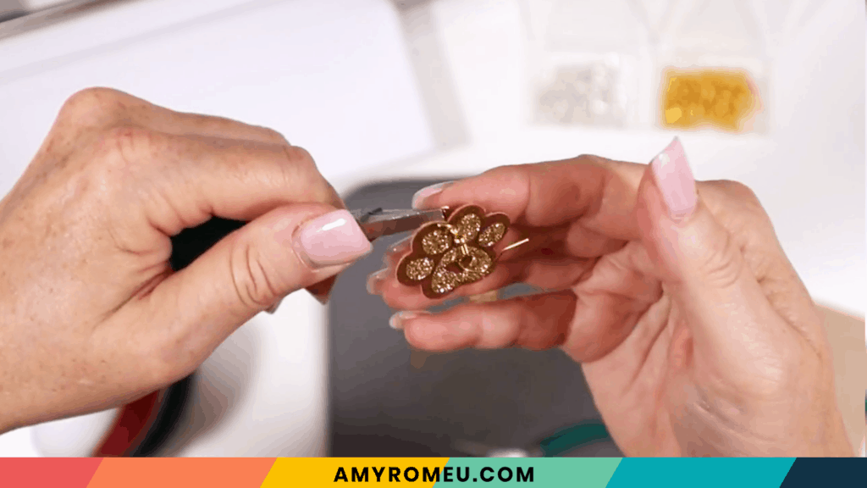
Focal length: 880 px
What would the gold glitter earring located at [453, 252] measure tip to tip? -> 34 millimetres
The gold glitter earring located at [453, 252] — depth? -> 240 millimetres
